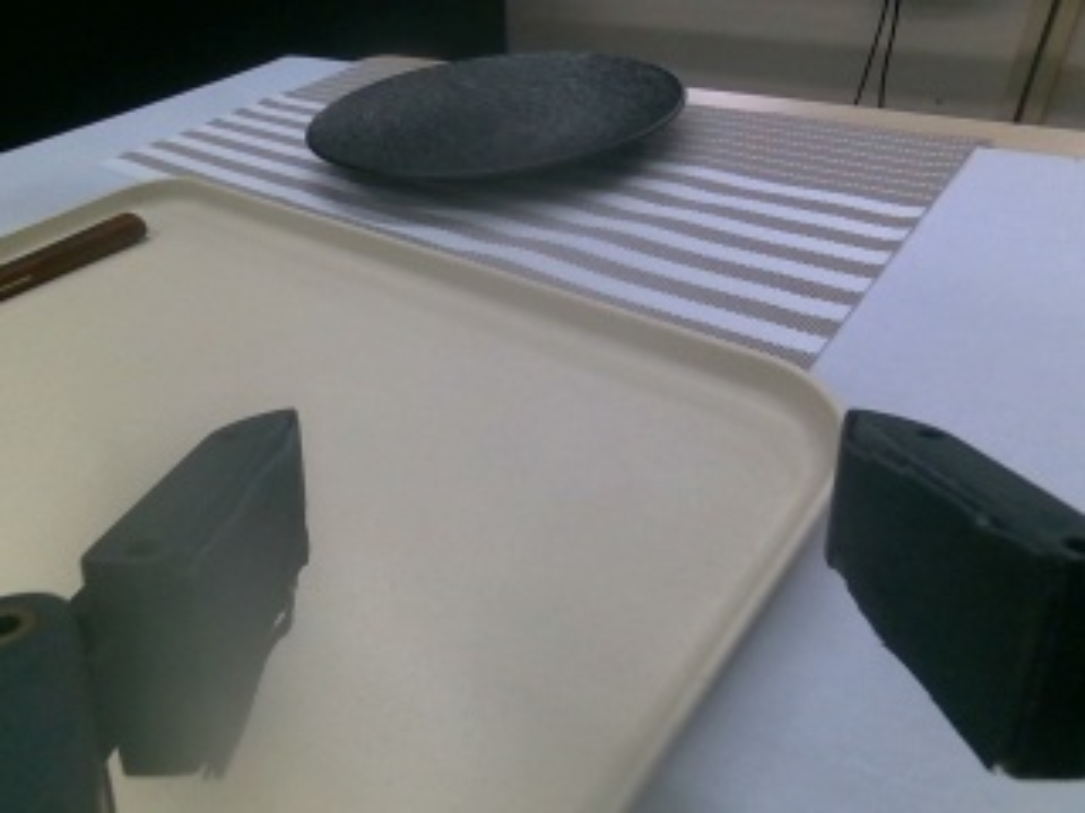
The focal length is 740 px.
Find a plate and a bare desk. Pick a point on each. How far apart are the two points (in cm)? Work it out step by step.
Plate: pixel (496, 113), depth ≈ 44.0 cm
Bare desk: pixel (1073, 306), depth ≈ 24.0 cm
Gap in the image plane ≈ 23.8 cm
Depth gap = 44.0 - 24.0 = 20.0 cm
Straight-line distance = √(gap in the image plane² + depth gap²) = √(23.8² + 20.0²) = 31.1 cm
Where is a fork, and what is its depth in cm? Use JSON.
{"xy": [1, 286], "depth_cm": 32.1}
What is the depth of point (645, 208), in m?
0.33
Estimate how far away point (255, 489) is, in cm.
8.0
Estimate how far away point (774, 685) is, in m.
0.15
